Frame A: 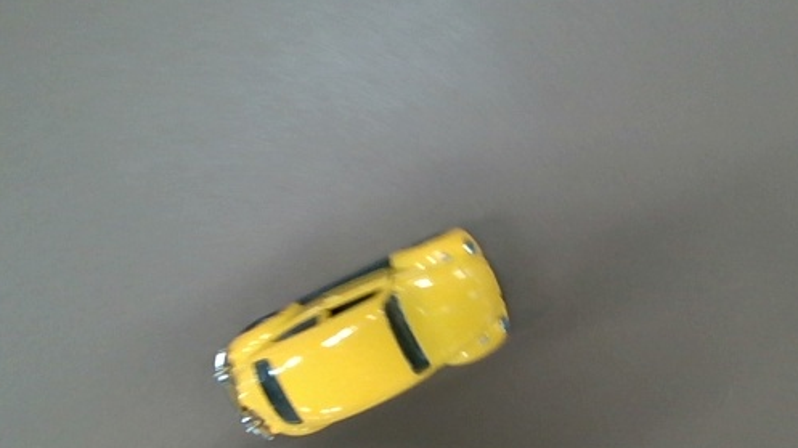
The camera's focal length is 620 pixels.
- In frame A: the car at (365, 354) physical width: 4.7 cm
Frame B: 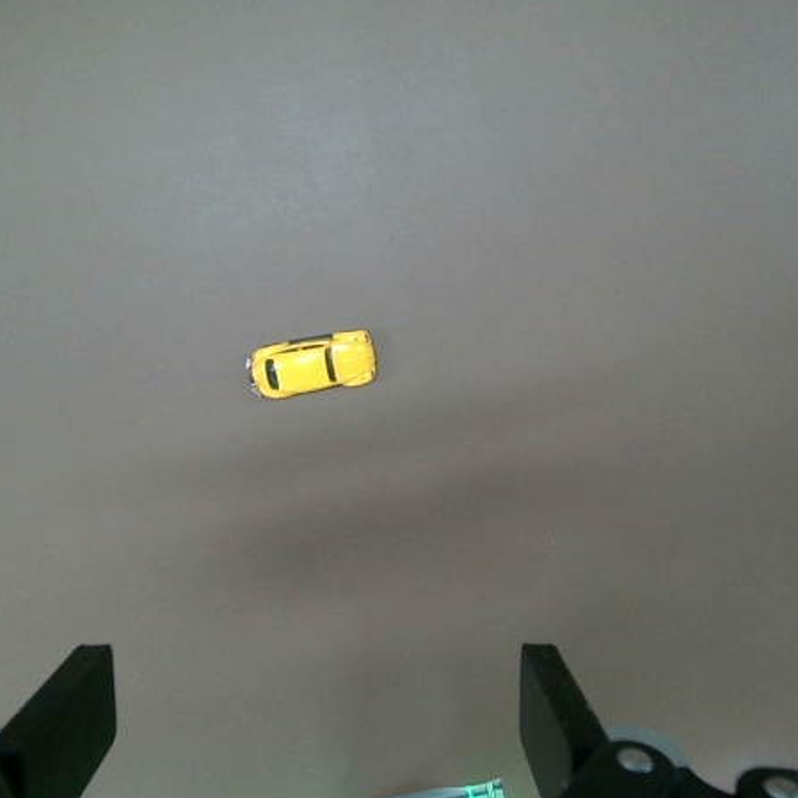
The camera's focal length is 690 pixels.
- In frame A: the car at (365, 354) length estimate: 10.5 cm
